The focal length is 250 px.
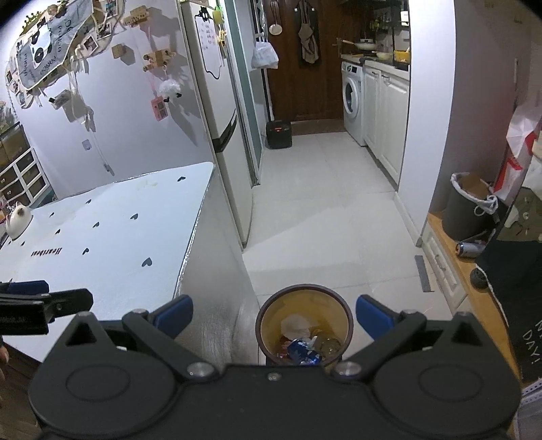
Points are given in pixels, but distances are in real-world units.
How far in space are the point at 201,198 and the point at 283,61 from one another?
2643 millimetres

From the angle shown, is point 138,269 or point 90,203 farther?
point 90,203

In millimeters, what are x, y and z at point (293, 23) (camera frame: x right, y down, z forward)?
(190, -2382, 2091)

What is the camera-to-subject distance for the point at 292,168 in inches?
85.41

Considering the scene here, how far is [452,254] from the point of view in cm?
98.1

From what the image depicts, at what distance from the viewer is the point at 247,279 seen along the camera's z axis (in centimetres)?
102.0

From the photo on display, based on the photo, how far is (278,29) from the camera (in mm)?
2137

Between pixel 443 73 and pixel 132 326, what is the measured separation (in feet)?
4.183

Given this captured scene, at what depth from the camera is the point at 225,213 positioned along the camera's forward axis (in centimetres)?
81.2

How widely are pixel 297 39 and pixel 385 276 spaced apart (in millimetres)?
2659

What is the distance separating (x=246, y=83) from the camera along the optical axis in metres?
1.838

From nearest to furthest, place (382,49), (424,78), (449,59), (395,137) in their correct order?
(449,59), (424,78), (395,137), (382,49)

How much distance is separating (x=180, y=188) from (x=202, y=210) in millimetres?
147

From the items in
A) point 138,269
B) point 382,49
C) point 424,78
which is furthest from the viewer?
point 382,49

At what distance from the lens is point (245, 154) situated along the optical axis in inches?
68.15

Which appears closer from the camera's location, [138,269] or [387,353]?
[387,353]

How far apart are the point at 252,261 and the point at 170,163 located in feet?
2.349

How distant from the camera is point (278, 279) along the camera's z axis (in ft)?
4.419

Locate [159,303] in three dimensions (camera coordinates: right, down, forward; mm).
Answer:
(-210, 122, 407)

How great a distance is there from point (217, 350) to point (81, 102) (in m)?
1.234

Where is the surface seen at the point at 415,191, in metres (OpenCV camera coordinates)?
(0.823, -0.260, 1.323)

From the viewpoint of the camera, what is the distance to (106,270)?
0.486 meters

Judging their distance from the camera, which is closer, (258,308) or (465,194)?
(465,194)
